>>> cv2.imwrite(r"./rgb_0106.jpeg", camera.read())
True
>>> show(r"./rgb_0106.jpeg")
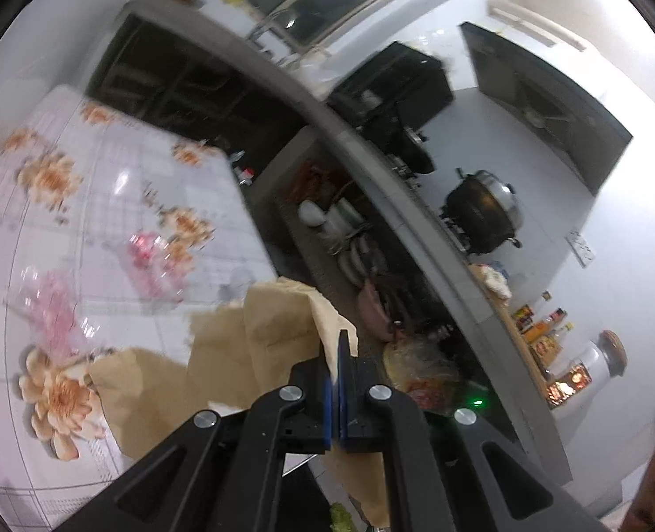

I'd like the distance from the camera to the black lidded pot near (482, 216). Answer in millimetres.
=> approx. 782 millimetres
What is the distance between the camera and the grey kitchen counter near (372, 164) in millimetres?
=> approx. 829 millimetres
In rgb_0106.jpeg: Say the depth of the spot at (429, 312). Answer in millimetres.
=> approx. 1101 millimetres
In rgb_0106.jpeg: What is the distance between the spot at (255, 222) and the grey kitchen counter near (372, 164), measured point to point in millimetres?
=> approx. 707 millimetres
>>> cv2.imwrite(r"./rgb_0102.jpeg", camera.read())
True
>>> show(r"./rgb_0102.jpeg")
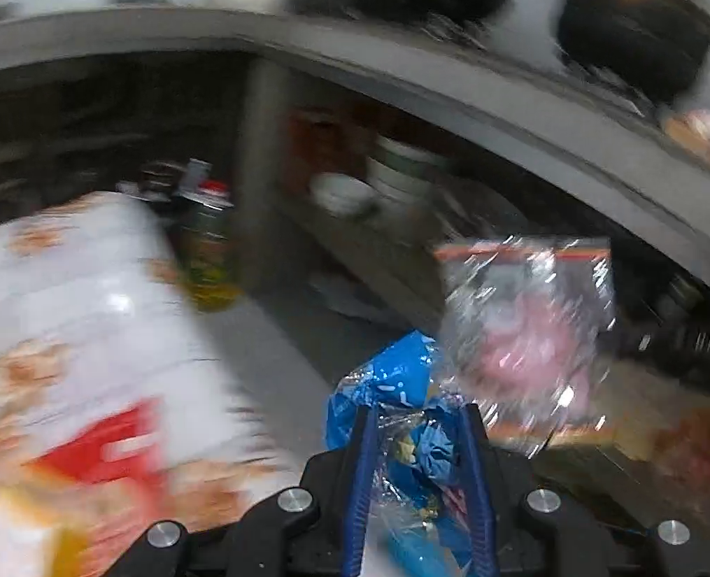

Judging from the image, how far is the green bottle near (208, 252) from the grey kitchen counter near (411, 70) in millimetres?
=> approx. 720 millimetres
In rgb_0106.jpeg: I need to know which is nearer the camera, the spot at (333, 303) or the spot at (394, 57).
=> the spot at (333, 303)
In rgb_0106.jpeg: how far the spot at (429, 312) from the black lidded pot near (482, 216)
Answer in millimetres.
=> approx. 492 millimetres
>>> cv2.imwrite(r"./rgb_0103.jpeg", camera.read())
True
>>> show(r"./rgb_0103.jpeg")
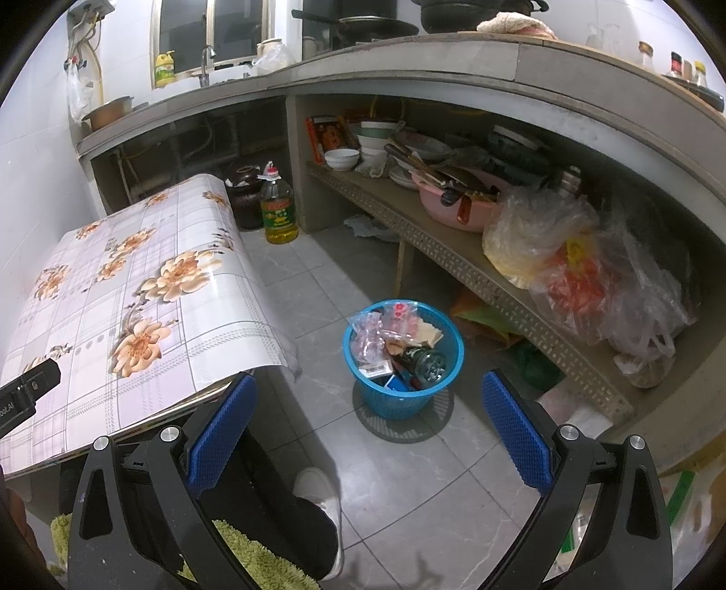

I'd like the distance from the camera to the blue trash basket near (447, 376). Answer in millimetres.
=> approx. 518 millimetres
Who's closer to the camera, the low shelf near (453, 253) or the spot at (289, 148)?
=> the low shelf near (453, 253)
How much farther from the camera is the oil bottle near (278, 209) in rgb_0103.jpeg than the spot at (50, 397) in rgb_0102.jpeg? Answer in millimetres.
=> 814 millimetres
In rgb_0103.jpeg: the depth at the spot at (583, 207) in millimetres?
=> approx. 322 millimetres
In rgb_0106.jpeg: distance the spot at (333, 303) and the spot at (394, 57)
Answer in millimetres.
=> approx. 1365 millimetres
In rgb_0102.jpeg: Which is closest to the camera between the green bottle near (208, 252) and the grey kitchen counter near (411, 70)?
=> the grey kitchen counter
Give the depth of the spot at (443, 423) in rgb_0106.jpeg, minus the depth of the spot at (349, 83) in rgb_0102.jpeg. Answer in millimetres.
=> -641 millimetres
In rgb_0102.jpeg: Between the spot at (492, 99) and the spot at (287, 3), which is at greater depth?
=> the spot at (287, 3)
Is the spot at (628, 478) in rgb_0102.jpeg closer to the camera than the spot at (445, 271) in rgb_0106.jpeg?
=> yes
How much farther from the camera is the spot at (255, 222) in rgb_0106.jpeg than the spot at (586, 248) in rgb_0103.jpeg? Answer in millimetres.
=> 957 millimetres
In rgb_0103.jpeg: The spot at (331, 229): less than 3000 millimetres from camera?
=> yes
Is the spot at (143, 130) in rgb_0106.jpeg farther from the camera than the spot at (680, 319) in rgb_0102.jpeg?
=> no
